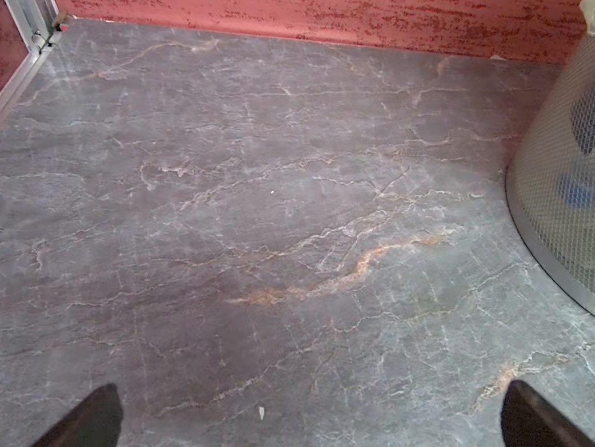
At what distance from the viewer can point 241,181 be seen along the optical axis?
32.1cm

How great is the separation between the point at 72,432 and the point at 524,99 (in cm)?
47.7

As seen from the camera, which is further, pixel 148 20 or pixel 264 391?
pixel 148 20

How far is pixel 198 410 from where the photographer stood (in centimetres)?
23.1

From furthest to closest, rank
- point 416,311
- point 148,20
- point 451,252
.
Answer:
point 148,20, point 451,252, point 416,311

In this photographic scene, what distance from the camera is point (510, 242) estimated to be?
0.310 meters

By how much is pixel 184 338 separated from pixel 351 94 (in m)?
0.269

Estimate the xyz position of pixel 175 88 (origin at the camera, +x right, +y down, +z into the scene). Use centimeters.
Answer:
(-12.0, -12.5, 37.5)

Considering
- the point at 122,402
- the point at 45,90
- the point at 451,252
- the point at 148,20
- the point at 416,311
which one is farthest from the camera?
the point at 148,20

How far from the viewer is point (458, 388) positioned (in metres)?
0.247

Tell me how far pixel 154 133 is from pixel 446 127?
0.916 feet

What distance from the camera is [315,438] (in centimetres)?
22.8

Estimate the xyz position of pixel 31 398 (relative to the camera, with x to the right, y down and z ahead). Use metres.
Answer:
(-0.147, 0.089, 0.228)

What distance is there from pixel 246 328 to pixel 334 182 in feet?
0.443

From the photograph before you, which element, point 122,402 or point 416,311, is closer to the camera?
point 122,402

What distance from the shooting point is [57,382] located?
0.234 metres

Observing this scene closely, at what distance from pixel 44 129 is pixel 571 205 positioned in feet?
1.378

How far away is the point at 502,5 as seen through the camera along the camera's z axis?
0.426m

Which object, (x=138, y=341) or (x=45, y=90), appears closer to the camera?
(x=138, y=341)

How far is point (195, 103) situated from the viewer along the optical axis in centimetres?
36.5

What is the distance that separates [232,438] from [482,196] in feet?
0.855

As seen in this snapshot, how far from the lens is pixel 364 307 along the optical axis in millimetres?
271

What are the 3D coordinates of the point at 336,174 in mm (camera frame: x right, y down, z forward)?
(35, -41, 333)
